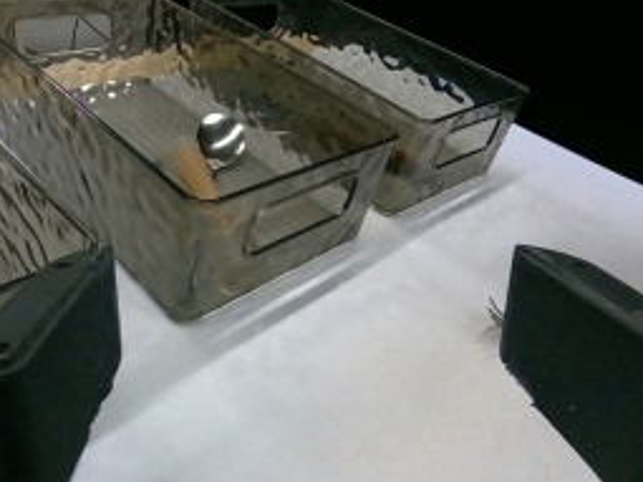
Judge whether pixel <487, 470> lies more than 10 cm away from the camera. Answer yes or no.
yes
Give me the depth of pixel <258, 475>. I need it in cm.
about 21.9 cm
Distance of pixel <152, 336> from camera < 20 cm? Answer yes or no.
no
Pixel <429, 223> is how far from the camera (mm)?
about 404 mm
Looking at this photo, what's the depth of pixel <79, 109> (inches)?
about 10.3 in
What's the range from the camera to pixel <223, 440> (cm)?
about 22.6 cm
